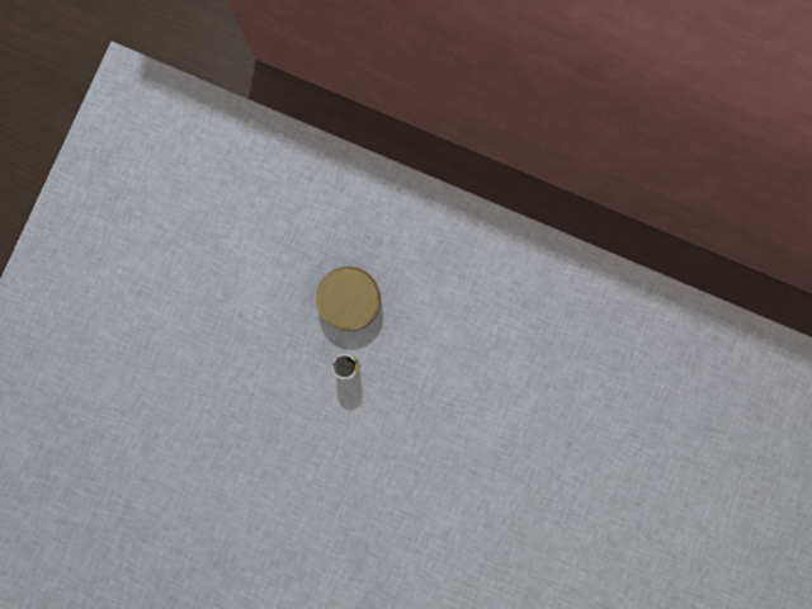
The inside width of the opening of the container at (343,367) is 28 mm.
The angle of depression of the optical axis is 86 deg.
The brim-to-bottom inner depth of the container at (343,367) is 47 mm.
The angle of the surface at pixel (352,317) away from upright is 90 deg.
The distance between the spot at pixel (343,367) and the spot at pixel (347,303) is 89 mm.
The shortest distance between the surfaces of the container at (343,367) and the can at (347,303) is 30 mm.
